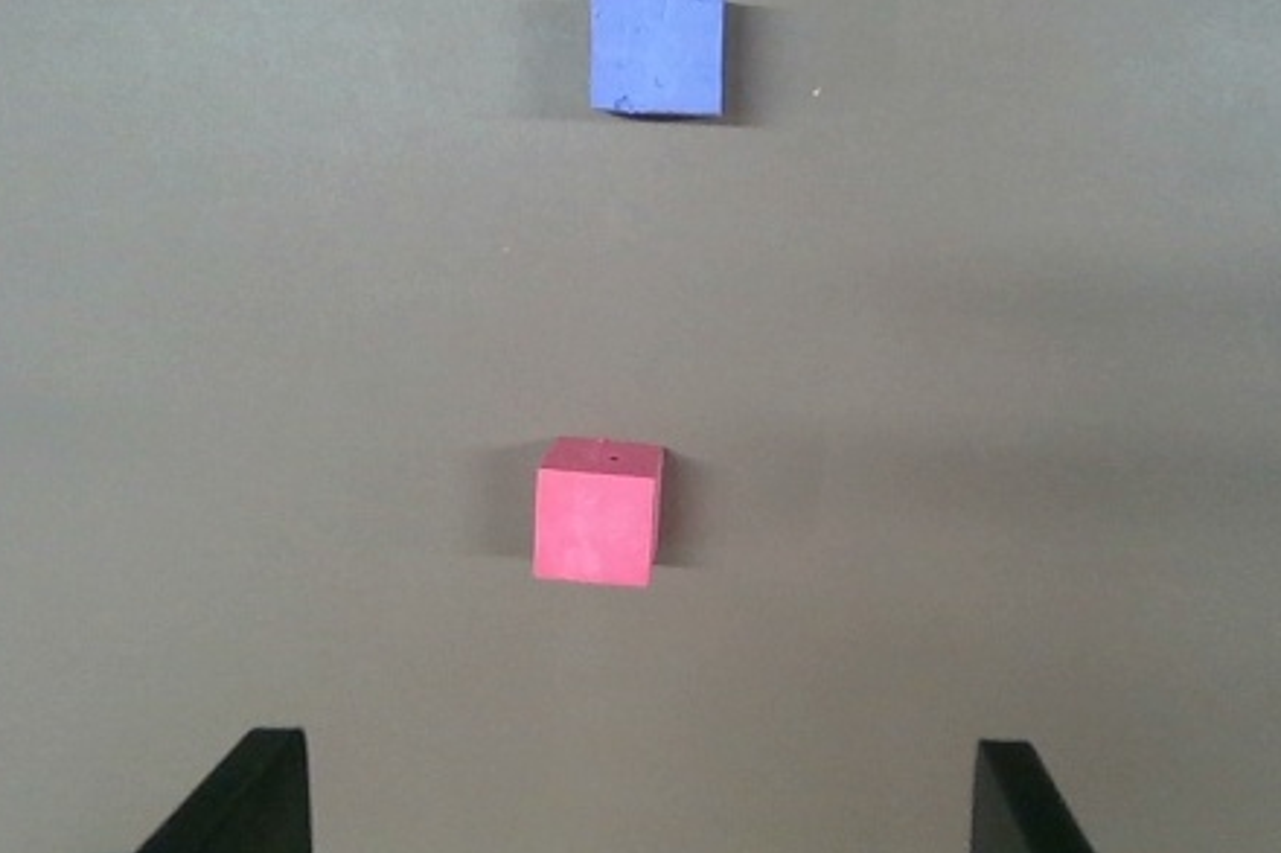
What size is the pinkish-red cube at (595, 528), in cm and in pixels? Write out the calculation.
Actual size ≈ 7.7 cm
Edges: (591, 583), (602, 441)
Size in pixels = √((602 − 591)² + (583 − 441)²) = 142 px
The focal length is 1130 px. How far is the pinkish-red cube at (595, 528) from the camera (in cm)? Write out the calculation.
Depth = focal length × actual size / size in pixels = 1130 × 7.7 / 142 = 61.3 cm
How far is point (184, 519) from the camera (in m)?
0.643
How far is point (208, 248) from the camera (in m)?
0.611
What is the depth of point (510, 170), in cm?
59.9
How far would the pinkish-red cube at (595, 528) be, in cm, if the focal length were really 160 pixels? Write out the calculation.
Depth = focal length × actual size / size in pixels = 160 × 7.7 / 142 = 8.7 cm
